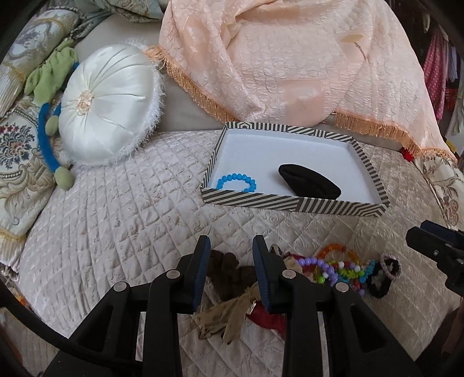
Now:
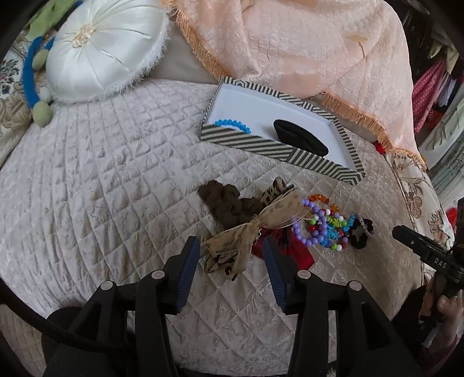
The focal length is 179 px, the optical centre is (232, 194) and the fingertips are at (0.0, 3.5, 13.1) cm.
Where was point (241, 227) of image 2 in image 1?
[232, 302]
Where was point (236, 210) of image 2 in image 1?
[233, 281]
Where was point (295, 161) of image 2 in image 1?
[306, 208]
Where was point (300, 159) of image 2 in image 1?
[311, 206]
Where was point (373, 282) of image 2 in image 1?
[396, 328]
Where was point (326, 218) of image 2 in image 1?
[336, 277]
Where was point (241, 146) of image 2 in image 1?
[245, 204]
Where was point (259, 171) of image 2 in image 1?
[264, 230]
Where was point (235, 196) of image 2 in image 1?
[232, 267]
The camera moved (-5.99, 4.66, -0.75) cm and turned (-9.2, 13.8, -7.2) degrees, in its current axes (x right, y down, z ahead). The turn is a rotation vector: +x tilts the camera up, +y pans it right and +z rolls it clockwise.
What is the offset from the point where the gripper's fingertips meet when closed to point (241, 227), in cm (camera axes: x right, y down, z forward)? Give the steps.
Match in image 1: (232, 302)
Lens distortion: large, but it mostly cancels out here
With the camera's turn undone = (232, 302) rotated by (9.2, -13.8, 7.2) degrees = (178, 266)
Disparity in x = 178 − 241 = -63 px
Pixels from centre = 178 − 232 = -54 px
Depth = (focal length × move right − pixels from centre × move ahead) / disparity = (179 × (-5.99) − (-54) × (-0.75)) / (-63) = (-1072.21 − 40.5) / (-63) = -1112.71 / (-63) = 17.7 cm
Right of the camera = (x − centre x) × depth / focal length = (241 − 232) × 17.7 / 179 = 0.9 cm
Down from the camera = (y − centre y) × depth / focal length = (227 − 194) × 17.7 / 179 = 3.3 cm
Offset = (right, down, depth) − fingertips = (0.9, 3.3, 17.7) − (0.0, 3.5, 13.1) = (0.9, -0.2, 4.6) cm
Would closing now pinch that exact spot? no
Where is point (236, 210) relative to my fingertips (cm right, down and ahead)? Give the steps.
Match in image 1: (233, 281)
Lens distortion: small
With the camera's turn undone = (233, 281) rotated by (9.2, -13.8, 7.2) degrees = (181, 247)
Disparity in x = 181 − 236 = -55 px
Pixels from centre = 181 − 232 = -51 px
Depth = (focal length × move right − pixels from centre × move ahead) / disparity = (179 × (-5.99) − (-51) × (-0.75)) / (-55) = (-1072.21 − 38.25) / (-55) = -1110.46 / (-55) = 20.2 cm
Right of the camera = (x − centre x) × depth / focal length = (236 − 232) × 20.2 / 179 = 0.5 cm
Down from the camera = (y − centre y) × depth / focal length = (210 − 194) × 20.2 / 179 = 1.8 cm
Offset = (right, down, depth) − fingertips = (0.5, 1.8, 20.2) − (0.0, 3.5, 13.1) = (0.5, -1.7, 7.1) cm
Would closing now pinch that exact spot? no
